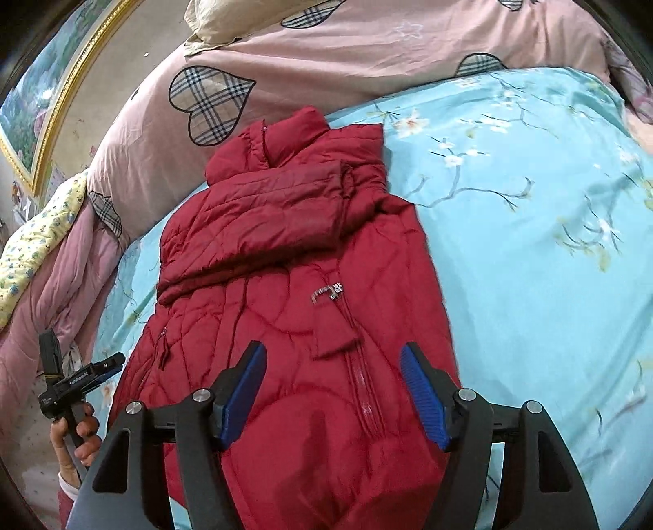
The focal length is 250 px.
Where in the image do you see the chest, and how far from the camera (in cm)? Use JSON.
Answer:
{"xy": [261, 212], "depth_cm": 29.0}

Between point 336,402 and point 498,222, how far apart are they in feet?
0.723

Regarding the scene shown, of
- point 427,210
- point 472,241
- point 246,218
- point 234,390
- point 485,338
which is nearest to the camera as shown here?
point 234,390

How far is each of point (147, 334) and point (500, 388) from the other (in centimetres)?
49.6

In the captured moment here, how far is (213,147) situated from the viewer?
0.458 meters

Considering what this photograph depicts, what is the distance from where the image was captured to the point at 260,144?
39.1cm

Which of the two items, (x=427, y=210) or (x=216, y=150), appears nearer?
(x=427, y=210)

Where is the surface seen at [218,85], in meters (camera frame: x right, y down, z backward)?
(-0.224, -0.385, -0.350)

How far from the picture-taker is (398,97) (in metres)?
0.374

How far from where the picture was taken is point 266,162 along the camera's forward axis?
0.399m

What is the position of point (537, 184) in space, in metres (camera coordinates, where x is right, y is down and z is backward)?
(0.231, -0.106, -0.195)

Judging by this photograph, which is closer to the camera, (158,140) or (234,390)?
(234,390)

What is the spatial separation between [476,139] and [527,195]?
0.132 metres

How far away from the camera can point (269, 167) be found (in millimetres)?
404

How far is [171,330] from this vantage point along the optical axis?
31.8 cm

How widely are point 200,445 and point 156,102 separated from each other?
623mm

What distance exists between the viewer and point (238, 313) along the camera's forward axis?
10.88 inches

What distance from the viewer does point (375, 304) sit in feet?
0.647
